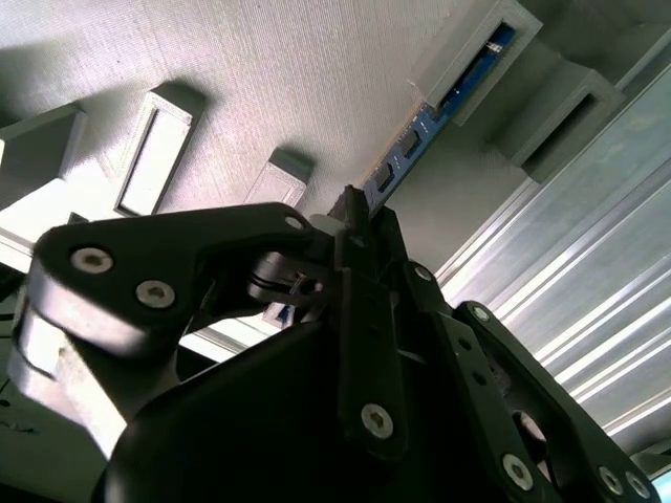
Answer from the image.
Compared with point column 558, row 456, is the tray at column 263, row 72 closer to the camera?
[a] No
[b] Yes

[a]

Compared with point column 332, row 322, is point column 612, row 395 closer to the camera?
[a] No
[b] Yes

[a]

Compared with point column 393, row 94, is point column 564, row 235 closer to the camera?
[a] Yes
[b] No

[b]

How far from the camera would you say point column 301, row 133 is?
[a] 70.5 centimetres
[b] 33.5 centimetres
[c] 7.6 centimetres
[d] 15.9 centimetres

[d]

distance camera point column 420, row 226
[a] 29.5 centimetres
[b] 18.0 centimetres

[b]

